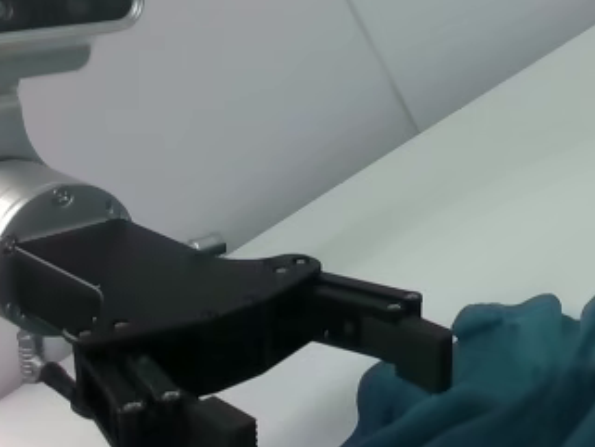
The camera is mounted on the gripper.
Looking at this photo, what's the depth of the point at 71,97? 89.2 cm
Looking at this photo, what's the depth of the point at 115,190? 91.7 cm
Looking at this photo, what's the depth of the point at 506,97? 85.5 cm
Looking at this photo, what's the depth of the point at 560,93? 79.0 cm
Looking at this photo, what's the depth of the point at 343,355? 59.5 cm
